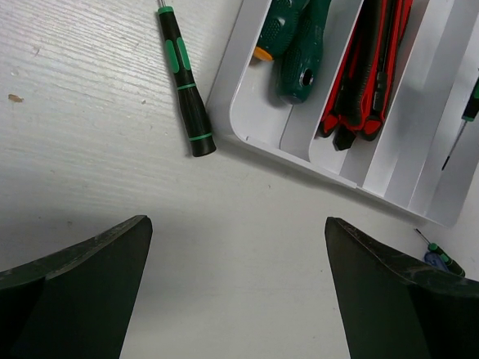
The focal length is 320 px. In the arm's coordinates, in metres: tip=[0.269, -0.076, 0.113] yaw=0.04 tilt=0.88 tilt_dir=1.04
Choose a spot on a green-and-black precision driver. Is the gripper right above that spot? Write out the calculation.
Green-and-black precision driver: pixel (194, 115)
Spot straight below the gripper: (166, 189)
Error right in the picture ≈ 0.017 m
Error up in the picture ≈ 0.052 m
Picture right, in the arm's axes = (cos(yaw), sin(yaw)) = (cos(0.04), sin(0.04)) = (0.999, 0.040)
Picture up, in the arm's axes = (-sin(yaw), cos(yaw)) = (-0.040, 0.999)
Move = error right × picture right + error up × picture up = 0.017 × (0.999, 0.040) + 0.052 × (-0.040, 0.999) = (0.015, 0.053) m
New position = tip + move = (0.269, -0.076) + (0.015, 0.053) = (0.284, -0.023) m
Length of the move = √(0.015² + 0.053²) = 0.055 m
Lined up (within 0.02 m)? 0.055 ≥ 0.02, so no
